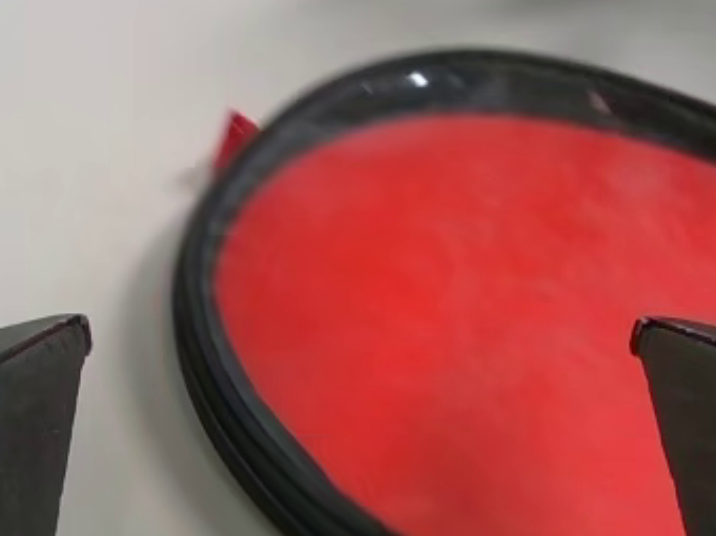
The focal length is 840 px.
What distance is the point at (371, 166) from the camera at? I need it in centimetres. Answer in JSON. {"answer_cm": 23.1}
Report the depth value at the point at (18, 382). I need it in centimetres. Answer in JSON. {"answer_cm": 7.8}
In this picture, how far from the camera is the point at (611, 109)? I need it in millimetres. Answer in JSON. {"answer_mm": 261}
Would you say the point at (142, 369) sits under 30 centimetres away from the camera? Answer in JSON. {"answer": true}
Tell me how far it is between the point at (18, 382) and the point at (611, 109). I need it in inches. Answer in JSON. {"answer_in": 8.7}
